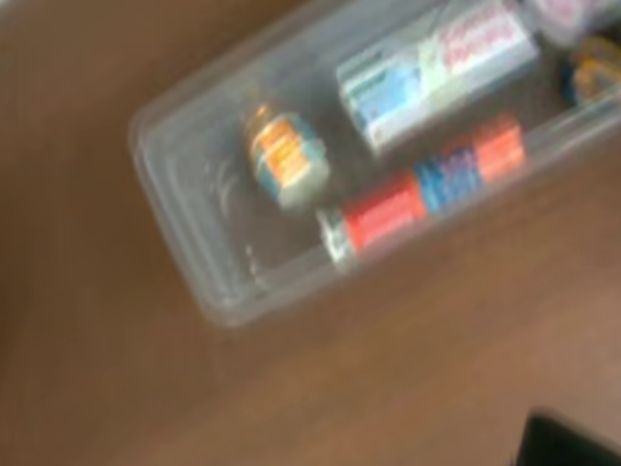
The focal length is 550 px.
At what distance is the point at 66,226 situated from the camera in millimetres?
442

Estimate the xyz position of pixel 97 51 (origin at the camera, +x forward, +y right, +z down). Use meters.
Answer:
(0.466, -0.186, -0.158)

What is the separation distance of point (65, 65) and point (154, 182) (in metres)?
0.146

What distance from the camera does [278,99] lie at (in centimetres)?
42.4

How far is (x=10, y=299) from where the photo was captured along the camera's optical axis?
43.9 cm

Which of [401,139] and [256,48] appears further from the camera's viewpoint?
[256,48]

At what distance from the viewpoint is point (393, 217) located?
378mm

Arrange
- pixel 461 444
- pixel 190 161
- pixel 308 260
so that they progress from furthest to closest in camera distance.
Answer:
pixel 190 161, pixel 308 260, pixel 461 444

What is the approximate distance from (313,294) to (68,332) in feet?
0.665

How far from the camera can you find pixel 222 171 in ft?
1.386

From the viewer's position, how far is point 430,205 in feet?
1.244

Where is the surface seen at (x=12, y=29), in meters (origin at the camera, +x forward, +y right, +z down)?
(0.489, -0.277, -0.189)

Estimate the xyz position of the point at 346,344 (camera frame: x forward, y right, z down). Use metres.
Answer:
(0.385, 0.024, 0.078)

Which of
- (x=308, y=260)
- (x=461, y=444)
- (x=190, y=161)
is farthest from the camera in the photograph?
(x=190, y=161)

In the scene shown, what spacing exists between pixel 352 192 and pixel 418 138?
0.060m

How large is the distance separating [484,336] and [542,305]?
41 millimetres

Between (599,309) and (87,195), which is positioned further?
(87,195)

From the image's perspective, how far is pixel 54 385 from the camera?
1.371 feet

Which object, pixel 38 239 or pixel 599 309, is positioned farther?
pixel 38 239

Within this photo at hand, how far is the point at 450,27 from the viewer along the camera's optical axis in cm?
39.2

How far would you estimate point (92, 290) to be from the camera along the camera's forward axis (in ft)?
1.400

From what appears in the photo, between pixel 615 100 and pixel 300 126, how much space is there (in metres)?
0.202

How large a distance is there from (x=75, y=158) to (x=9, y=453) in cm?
24.7
